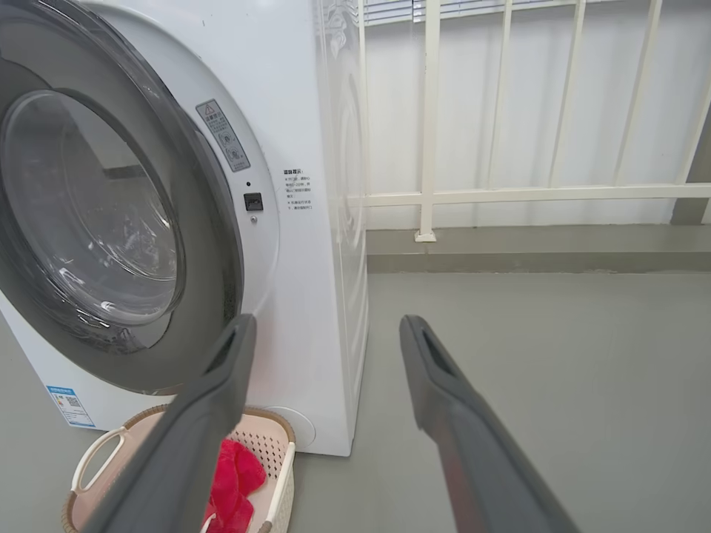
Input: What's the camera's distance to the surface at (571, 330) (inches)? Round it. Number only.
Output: 40
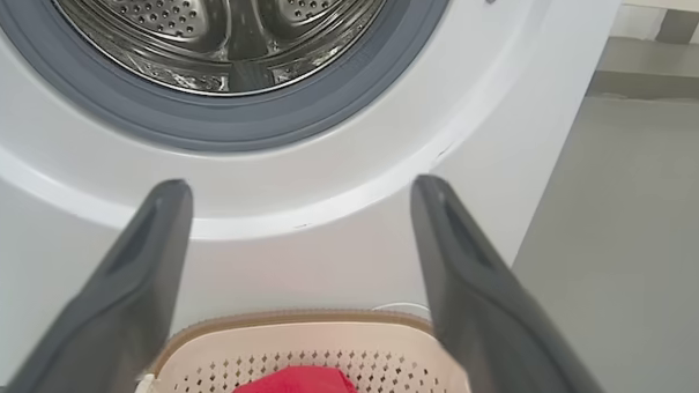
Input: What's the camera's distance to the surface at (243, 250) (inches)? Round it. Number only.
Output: 20
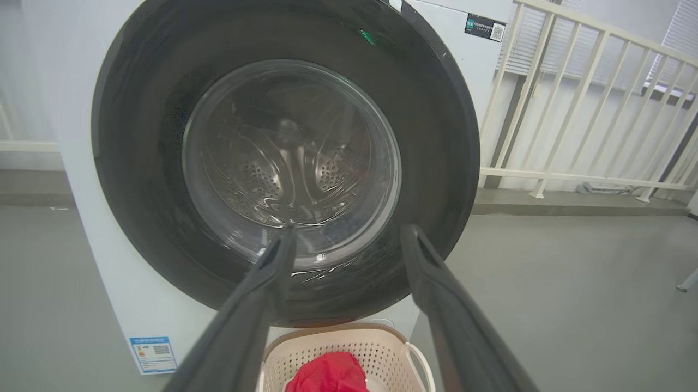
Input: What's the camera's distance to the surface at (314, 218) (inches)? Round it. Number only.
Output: 20
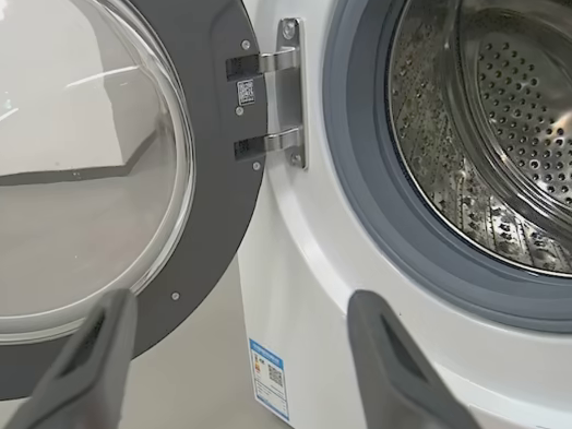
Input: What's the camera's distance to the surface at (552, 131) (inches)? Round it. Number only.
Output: 30
